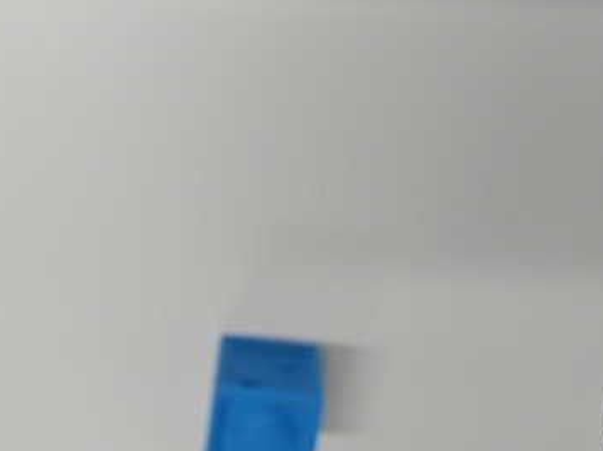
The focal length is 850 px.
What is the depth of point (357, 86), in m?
0.418
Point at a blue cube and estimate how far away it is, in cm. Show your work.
Position in the image: (269, 394)
Opposite edges: (213, 408), (319, 420)
Size in the image = √((319 − 213)² + (420 − 408)²) = 107 px
True size ≈ 5.1 cm
Depth = focal length × true size ÷ size in the image = 850 × 5.1 ÷ 107 = 40.5 cm
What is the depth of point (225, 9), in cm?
40.6
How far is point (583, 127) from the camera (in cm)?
42.7
